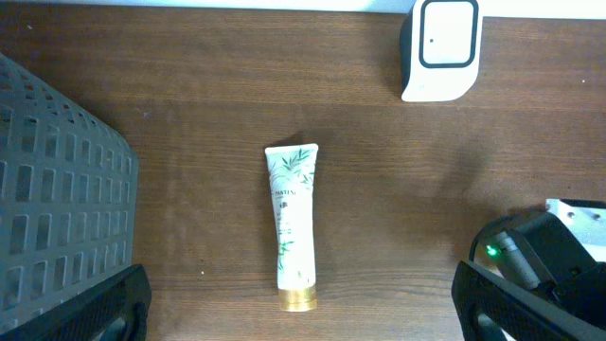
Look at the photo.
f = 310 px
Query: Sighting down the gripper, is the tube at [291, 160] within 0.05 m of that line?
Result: No.
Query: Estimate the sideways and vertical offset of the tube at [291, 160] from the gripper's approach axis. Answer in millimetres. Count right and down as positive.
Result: (-18, 97)
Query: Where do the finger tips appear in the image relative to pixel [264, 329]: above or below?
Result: Above.
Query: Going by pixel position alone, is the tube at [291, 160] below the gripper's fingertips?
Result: No.
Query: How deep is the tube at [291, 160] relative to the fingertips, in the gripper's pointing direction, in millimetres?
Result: 305
